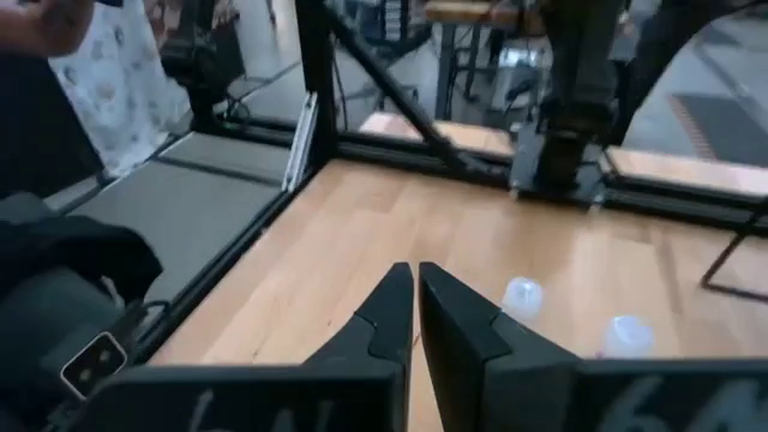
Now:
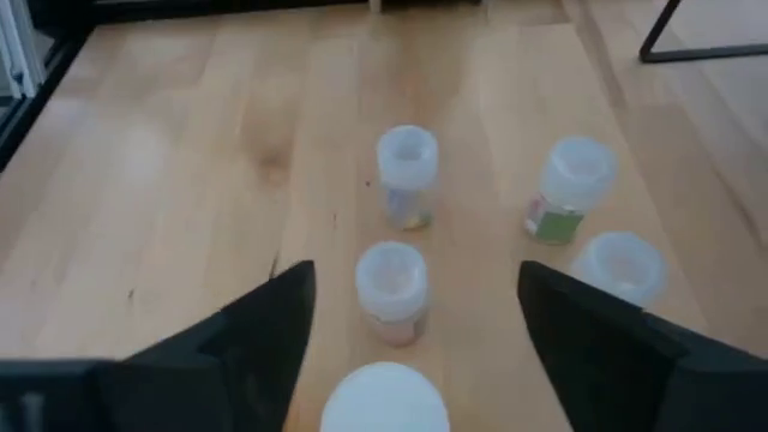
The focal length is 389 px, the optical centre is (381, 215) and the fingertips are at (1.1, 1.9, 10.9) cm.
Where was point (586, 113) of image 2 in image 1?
[650, 309]
